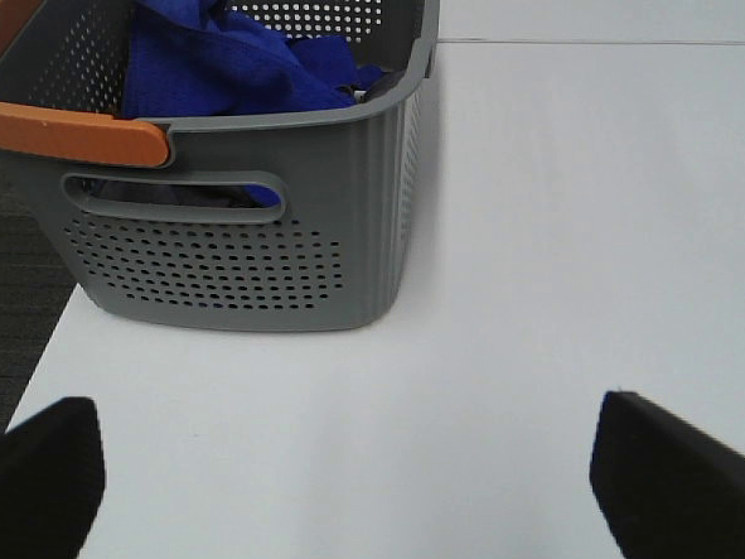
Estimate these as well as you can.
how far r the fingers from the grey perforated basket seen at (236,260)
1) 53.9 cm 2) 26.6 cm
=> 2
The gripper should point straight at the deep-blue towel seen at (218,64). How far must it move in each in-plane direction?
1) 8.9 cm to the right, then 5.4 cm down 2) 8.9 cm to the left, then 5.4 cm up 3) 8.9 cm to the left, then 5.4 cm down 4) 8.9 cm to the right, then 5.4 cm up
=> 2
Is moving up or moving down in the wrist cam view what aims the gripper at the orange handle?
1) up 2) down
=> 1
